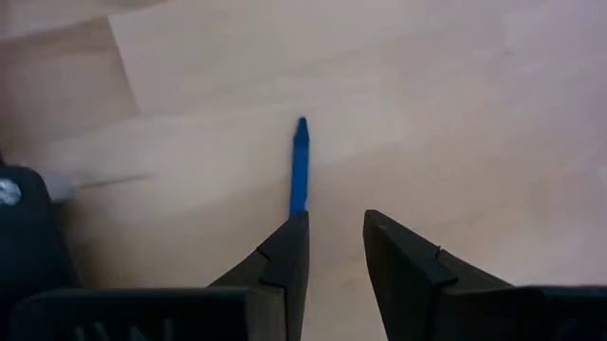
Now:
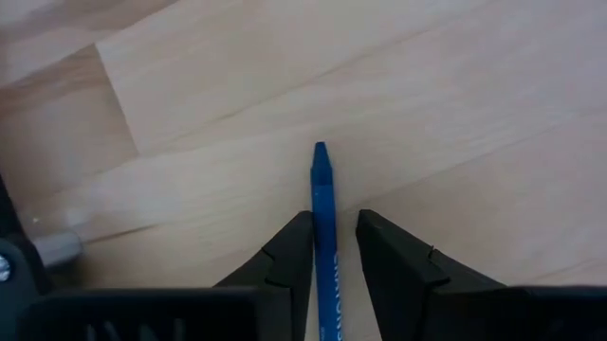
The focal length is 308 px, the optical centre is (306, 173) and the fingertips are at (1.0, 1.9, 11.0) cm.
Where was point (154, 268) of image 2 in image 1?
[141, 213]
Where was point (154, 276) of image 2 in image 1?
[141, 220]
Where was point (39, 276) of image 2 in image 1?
[48, 207]
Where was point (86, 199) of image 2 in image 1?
[78, 150]
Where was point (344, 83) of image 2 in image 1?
[321, 78]
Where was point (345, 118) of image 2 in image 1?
[321, 103]
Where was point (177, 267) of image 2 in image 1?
[164, 214]
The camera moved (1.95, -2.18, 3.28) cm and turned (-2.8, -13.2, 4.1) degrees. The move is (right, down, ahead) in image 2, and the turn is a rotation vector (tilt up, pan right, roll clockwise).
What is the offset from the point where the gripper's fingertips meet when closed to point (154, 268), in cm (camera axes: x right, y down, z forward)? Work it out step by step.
Same point in image 1: (141, 213)
Lens distortion: small
With the camera's turn undone = (141, 213) rotated by (2.8, 13.2, -4.1) degrees = (227, 203)
Disparity in x = 227 − 154 = 73 px
Pixels from centre = 227 − 306 = -79 px
Depth = (focal length × move right − pixels from centre × move ahead) / disparity = (308 × 1.95 − (-79) × 3.28) / 73 = (600.6 − (-259.12)) / 73 = 859.72 / 73 = 11.8 cm
Right of the camera = (x − centre x) × depth / focal length = (154 − 306) × 11.8 / 308 = -5.8 cm
Down from the camera = (y − centre y) × depth / focal length = (268 − 173) × 11.8 / 308 = 3.6 cm
Offset = (right, down, depth) − fingertips = (-5.8, 3.6, 11.8) − (1.0, 1.9, 11.0) = (-6.8, 1.7, 0.8) cm
Would closing now pinch that exact spot? no
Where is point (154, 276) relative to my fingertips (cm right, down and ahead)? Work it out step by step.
Same point in image 1: (141, 220)
Lens distortion: small
With the camera's turn undone = (141, 220) rotated by (2.8, 13.2, -4.1) degrees = (227, 209)
Disparity in x = 227 − 154 = 73 px
Pixels from centre = 227 − 306 = -79 px
Depth = (focal length × move right − pixels from centre × move ahead) / disparity = (308 × 1.95 − (-79) × 3.28) / 73 = (600.6 − (-259.12)) / 73 = 859.72 / 73 = 11.8 cm
Right of the camera = (x − centre x) × depth / focal length = (154 − 306) × 11.8 / 308 = -5.8 cm
Down from the camera = (y − centre y) × depth / focal length = (276 − 173) × 11.8 / 308 = 3.9 cm
Offset = (right, down, depth) − fingertips = (-5.8, 3.9, 11.8) − (1.0, 1.9, 11.0) = (-6.8, 2.0, 0.8) cm
Would closing now pinch that exact spot? no
